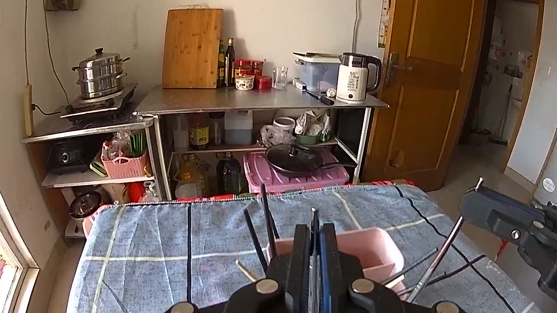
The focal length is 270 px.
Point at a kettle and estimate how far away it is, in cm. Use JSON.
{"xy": [352, 89], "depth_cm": 126.8}
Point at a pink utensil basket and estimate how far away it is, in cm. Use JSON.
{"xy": [379, 258], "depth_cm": 33.1}
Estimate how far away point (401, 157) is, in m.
1.730
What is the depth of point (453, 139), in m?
1.844
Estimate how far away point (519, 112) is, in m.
2.224
